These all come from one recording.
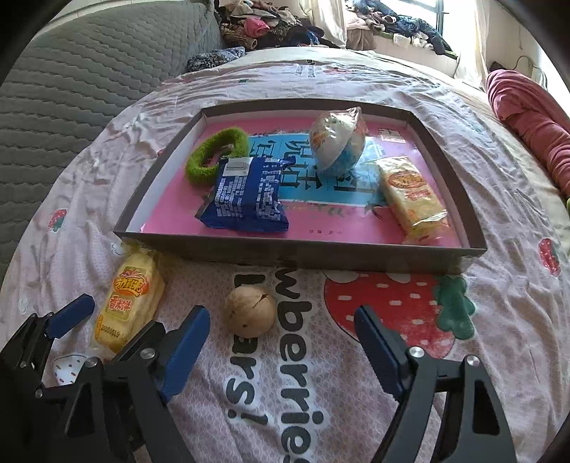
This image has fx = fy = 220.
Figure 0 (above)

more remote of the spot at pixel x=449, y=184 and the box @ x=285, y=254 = The spot at pixel x=449, y=184.
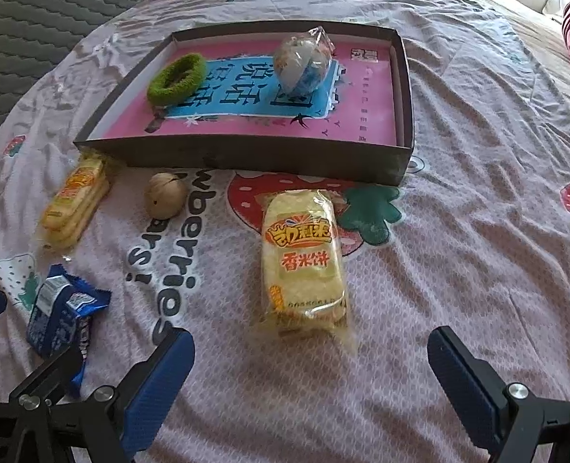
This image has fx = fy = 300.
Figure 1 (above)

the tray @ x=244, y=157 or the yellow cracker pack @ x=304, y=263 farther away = The tray.
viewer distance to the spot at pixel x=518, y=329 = 12 centimetres.
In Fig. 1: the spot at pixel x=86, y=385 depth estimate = 13 centimetres.
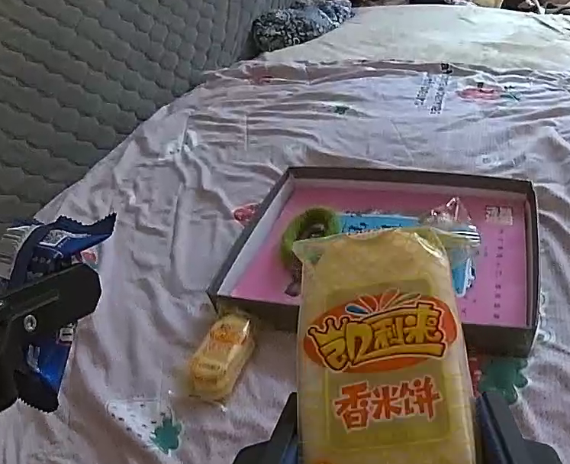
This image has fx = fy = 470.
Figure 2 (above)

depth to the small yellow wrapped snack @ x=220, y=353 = 38 centimetres.
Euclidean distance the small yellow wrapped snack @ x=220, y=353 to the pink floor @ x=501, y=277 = 27 centimetres.
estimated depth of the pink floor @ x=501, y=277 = 40 centimetres.
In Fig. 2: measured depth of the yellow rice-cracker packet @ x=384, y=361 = 10 centimetres.
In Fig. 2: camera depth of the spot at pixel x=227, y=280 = 46 centimetres.
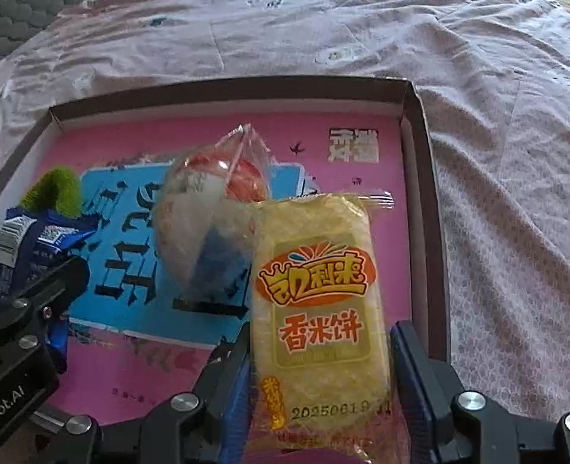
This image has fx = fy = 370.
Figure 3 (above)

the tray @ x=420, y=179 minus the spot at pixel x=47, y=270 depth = 4 centimetres.
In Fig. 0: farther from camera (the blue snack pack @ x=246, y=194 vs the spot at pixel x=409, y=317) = The blue snack pack @ x=246, y=194.
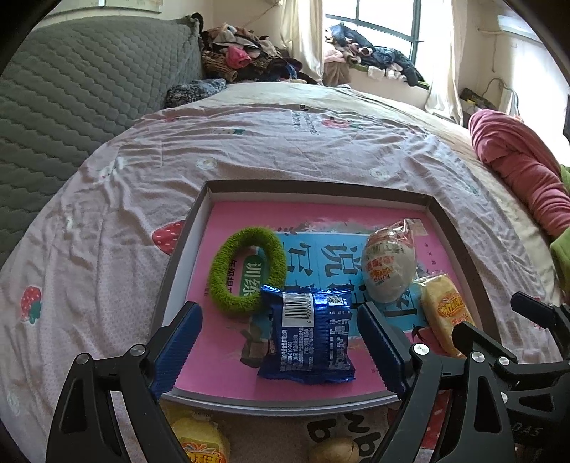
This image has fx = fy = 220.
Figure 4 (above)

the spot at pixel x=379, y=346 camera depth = 8 centimetres.
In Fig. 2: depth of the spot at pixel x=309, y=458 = 9 centimetres.
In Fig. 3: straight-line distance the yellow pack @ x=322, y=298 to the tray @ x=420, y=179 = 10 centimetres.
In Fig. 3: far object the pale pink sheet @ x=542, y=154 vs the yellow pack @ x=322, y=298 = The pale pink sheet.
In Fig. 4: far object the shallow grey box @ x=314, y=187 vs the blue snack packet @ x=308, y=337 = The shallow grey box.
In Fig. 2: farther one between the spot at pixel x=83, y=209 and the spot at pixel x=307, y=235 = The spot at pixel x=83, y=209.
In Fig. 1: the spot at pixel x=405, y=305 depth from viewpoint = 14 centimetres.
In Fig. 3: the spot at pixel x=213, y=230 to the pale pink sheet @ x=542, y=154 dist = 21 centimetres.
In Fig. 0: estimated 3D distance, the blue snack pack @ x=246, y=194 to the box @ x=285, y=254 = 6 centimetres.
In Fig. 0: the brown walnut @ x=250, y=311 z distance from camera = 12 centimetres.
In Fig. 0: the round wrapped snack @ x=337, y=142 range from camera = 15 centimetres.
